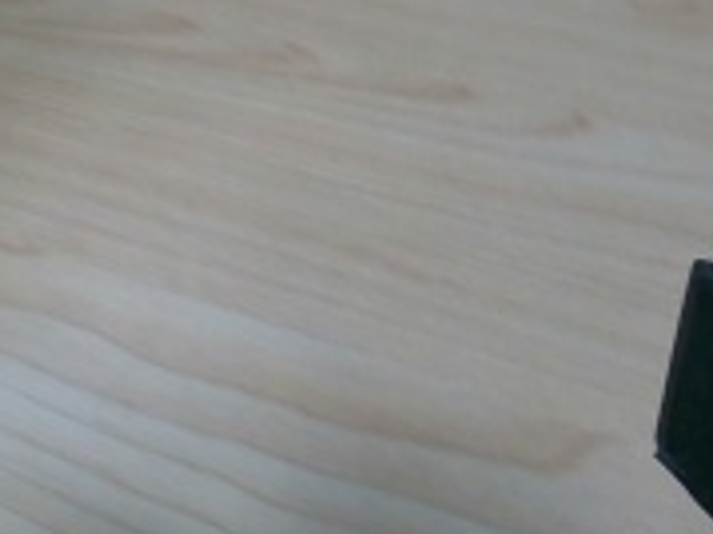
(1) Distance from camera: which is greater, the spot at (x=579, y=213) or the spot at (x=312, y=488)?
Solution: Farther: the spot at (x=579, y=213)
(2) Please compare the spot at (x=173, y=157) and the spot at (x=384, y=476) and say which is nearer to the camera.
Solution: Looks like the spot at (x=384, y=476).
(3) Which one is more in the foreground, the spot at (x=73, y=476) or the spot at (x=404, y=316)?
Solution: The spot at (x=73, y=476), I think.
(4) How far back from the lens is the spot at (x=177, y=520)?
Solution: The spot at (x=177, y=520) sits about 17 cm away.
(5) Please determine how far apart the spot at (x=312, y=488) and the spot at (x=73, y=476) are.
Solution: The distance is about 5 cm.
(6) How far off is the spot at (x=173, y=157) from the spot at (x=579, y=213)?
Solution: Roughly 11 cm.
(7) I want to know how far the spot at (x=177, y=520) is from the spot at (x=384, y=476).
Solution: About 4 cm apart.
